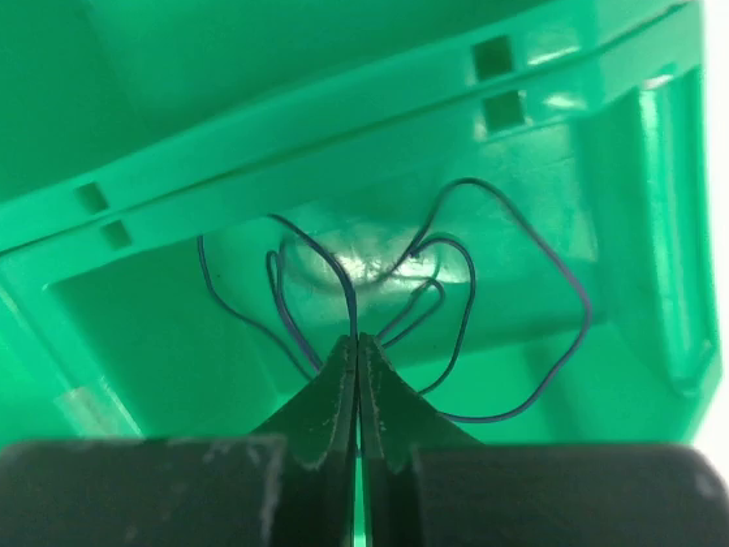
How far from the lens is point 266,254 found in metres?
0.203

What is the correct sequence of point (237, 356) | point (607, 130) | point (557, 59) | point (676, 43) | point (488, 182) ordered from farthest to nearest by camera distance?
point (237, 356) → point (488, 182) → point (607, 130) → point (676, 43) → point (557, 59)

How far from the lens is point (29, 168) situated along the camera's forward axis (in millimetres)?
128

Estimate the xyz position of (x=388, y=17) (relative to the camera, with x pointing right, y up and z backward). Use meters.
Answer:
(0.007, 0.082, -0.163)

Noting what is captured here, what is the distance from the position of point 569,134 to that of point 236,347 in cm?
15.0

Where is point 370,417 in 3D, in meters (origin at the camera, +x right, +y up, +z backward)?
(0.001, -0.025, -0.086)

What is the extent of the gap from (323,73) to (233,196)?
78 millimetres

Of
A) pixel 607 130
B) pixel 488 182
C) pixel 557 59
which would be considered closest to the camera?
pixel 557 59

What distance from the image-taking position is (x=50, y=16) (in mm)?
150

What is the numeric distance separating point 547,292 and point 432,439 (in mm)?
137

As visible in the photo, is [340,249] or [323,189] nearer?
[323,189]

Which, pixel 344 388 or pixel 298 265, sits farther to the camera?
pixel 298 265

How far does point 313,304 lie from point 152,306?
0.066 meters

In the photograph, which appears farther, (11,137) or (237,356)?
(237,356)

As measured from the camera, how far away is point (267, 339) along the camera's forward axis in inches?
8.60

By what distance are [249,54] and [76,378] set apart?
0.115m

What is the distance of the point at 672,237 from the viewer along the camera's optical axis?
145 mm

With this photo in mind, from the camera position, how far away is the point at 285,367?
0.223 m

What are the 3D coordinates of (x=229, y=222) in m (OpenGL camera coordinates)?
(-0.031, 0.012, -0.115)

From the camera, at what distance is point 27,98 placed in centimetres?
13.4

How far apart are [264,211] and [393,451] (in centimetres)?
6.4

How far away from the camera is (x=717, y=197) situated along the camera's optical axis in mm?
188

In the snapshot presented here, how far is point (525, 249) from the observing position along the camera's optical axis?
0.192 meters
